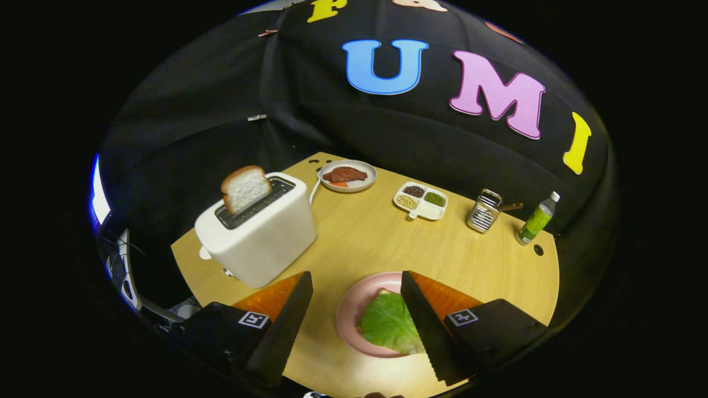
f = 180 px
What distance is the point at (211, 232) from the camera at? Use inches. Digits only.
7.9
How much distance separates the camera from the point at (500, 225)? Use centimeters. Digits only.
45.8
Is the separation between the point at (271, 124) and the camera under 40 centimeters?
no
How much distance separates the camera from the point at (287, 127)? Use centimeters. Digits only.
79.8
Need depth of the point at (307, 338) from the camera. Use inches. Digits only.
9.1
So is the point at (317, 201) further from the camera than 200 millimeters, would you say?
yes
